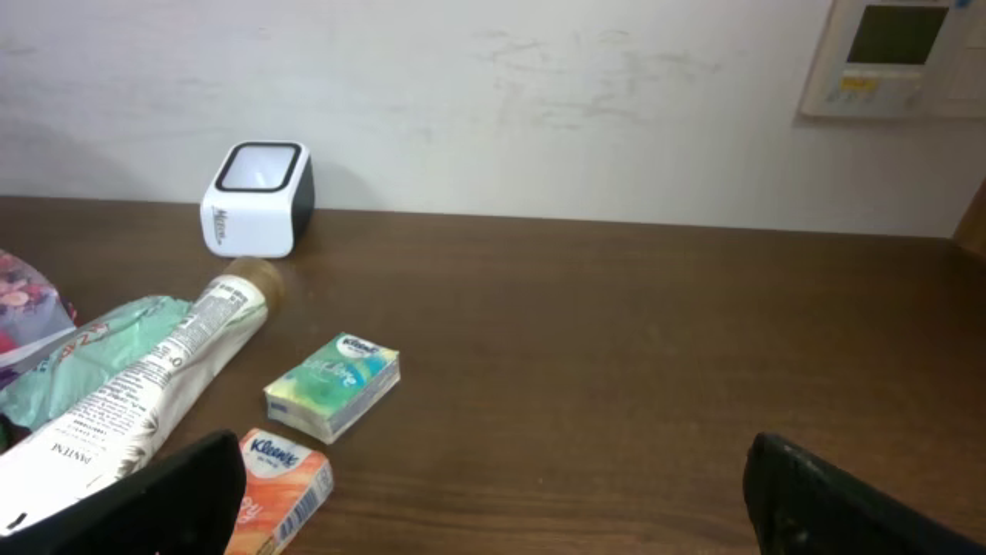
Seen from the wrist camera, the green tissue pack at pixel (319,398) is offset from the fingertips by 10.4 centimetres left.
Seen from the wrist camera, the orange pack at pixel (288,470) sits off the gripper axis vertically, at 13.2 centimetres down.
The along-axis distance from the fingertips to the orange pack at pixel (288,470) works out to 12.4 centimetres.
